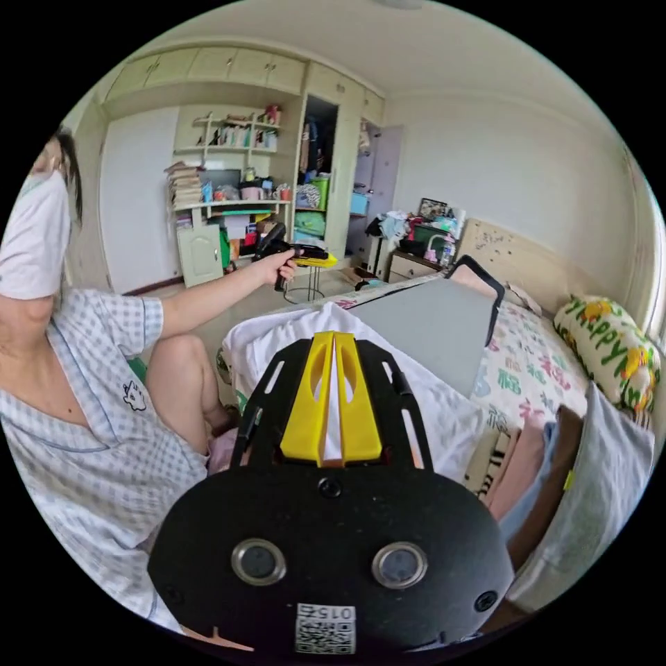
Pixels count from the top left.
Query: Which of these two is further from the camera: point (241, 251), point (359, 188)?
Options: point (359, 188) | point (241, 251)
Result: point (359, 188)
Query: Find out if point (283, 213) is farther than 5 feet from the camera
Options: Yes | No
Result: Yes
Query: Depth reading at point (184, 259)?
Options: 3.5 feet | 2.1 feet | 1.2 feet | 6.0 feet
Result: 6.0 feet
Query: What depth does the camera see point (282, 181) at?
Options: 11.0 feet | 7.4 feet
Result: 7.4 feet
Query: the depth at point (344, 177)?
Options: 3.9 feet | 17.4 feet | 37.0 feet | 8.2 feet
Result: 8.2 feet
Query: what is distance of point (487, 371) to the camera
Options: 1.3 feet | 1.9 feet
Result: 1.9 feet
